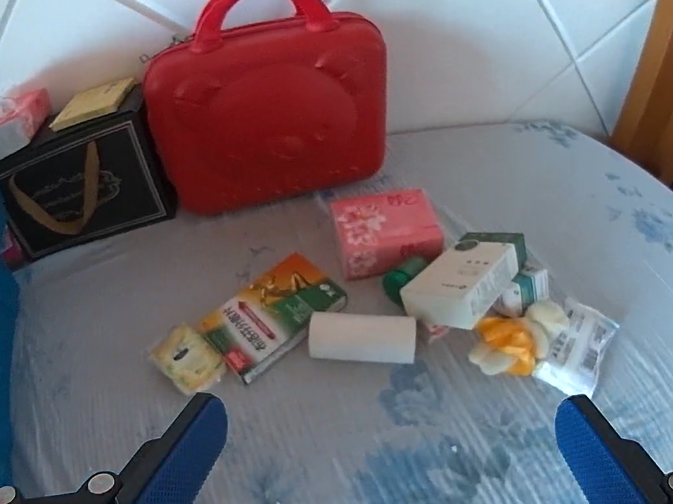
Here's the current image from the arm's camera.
**Question:** Width of the white roll at (336, 336) please. I need it in cm. Digits only.
**Answer:** 4.5

**Question:** What's the overall length of the white roll at (336, 336), in cm? Digits only.
**Answer:** 10.0

